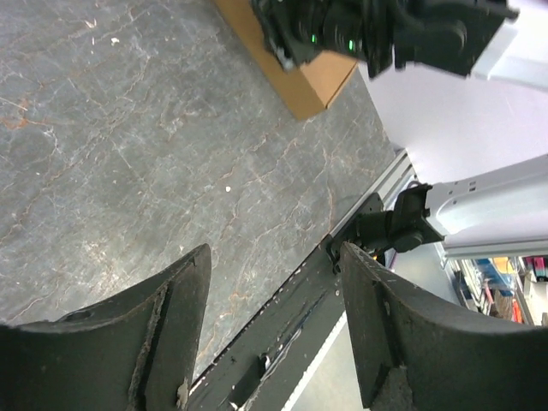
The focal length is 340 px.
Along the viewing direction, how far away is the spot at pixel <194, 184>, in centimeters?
Depth: 39.3 centimeters.
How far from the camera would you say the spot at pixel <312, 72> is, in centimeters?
About 48.5 centimeters.
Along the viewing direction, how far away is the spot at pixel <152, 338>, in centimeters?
7.9 centimeters from the camera.
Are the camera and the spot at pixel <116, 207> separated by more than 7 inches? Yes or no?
yes
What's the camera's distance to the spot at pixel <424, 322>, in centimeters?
Somewhere near 6.3 centimeters.
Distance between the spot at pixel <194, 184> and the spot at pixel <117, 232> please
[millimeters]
That's roughly 103 millimeters.
